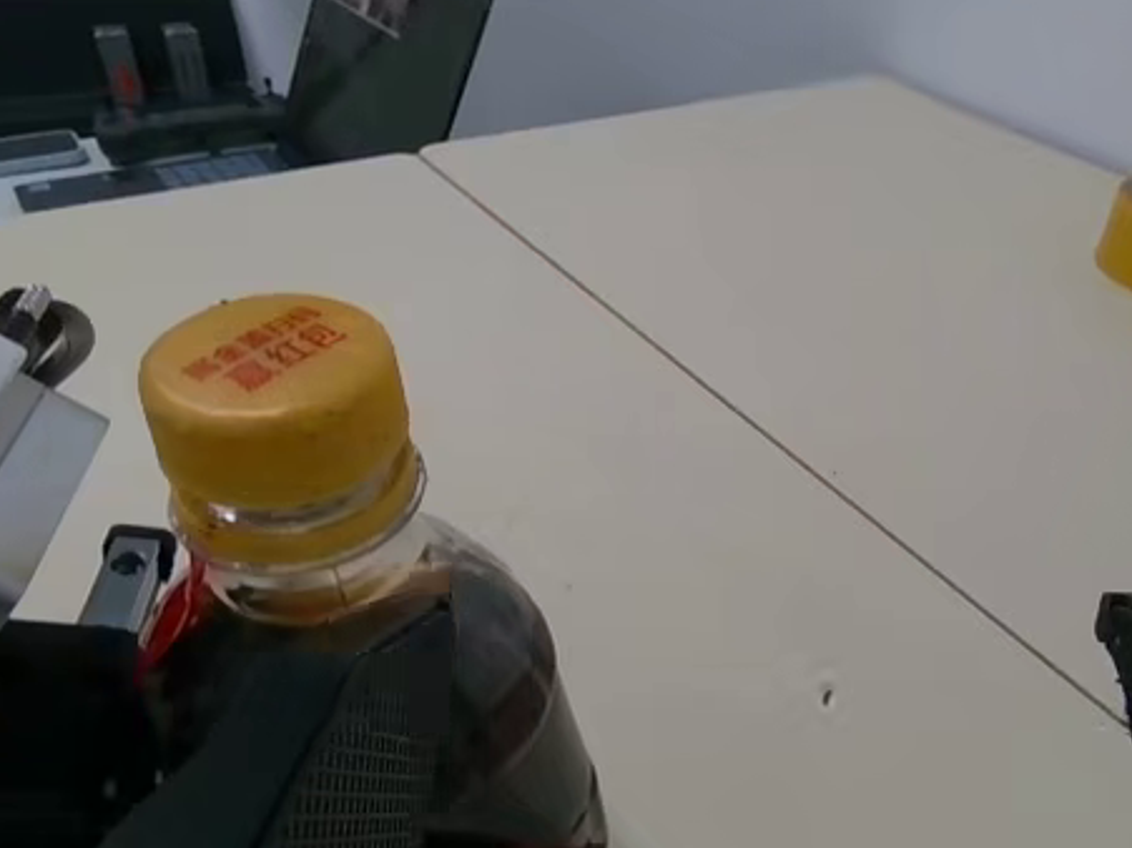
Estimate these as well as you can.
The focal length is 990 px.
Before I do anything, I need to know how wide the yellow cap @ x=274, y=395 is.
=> Around 2.8 centimetres.
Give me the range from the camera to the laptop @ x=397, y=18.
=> Around 85.9 centimetres.
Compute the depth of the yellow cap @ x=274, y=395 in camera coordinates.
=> Around 11.1 centimetres.
